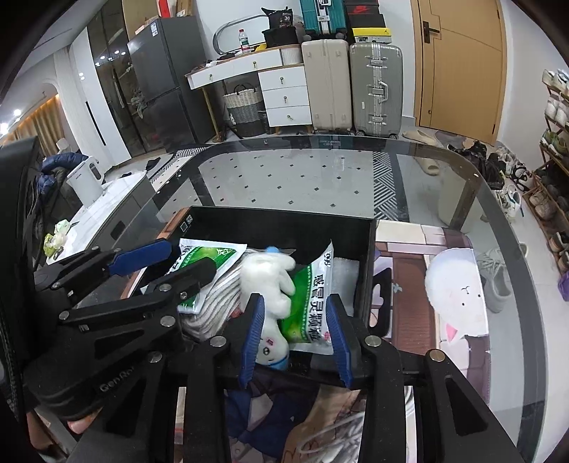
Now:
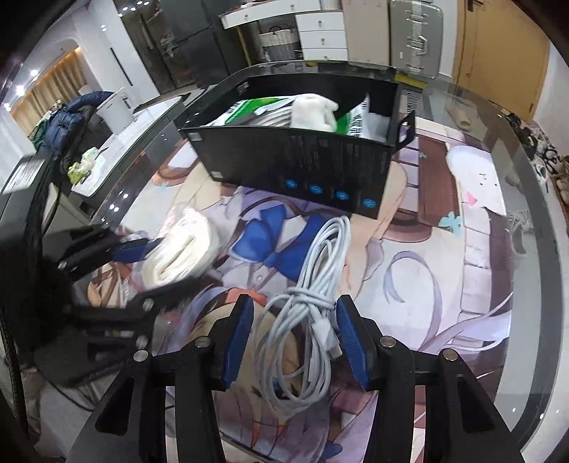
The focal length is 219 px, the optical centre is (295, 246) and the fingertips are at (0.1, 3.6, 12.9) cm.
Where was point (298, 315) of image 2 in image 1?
out of view
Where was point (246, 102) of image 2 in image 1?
[191, 250]
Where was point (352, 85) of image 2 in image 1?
[311, 225]
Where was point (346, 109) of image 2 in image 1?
[307, 260]
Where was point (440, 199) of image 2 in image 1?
[416, 349]
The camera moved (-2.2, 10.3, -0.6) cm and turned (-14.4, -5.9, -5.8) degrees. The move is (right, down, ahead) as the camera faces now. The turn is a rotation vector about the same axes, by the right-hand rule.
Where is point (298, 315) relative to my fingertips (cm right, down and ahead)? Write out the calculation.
In image 1: out of view, so can't triangulate
Depth by eye ≈ 11.9 cm
Right of the camera = (x − centre x) × depth / focal length = (298 − 295) × 11.9 / 219 = 0.2 cm
Down from the camera = (y − centre y) × depth / focal length = (315 − 246) × 11.9 / 219 = 3.7 cm
Offset = (right, down, depth) − fingertips = (0.2, 3.7, 11.9) − (0.1, 3.6, 12.9) = (0.1, 0.1, -1.0) cm
Would the fingertips close on that exact spot? yes
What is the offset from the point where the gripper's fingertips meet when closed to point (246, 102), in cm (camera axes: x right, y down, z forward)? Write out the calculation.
In image 1: (191, 250)
Lens distortion: too large to triangulate
Depth by eye ≈ 18.1 cm
Right of the camera ≈ -4.9 cm
Down from the camera ≈ -14.4 cm
Offset = (right, down, depth) − fingertips = (-4.9, -14.4, 18.1) − (0.1, 3.6, 12.9) = (-5.0, -18.0, 5.2) cm
Would the fingertips close on that exact spot? no
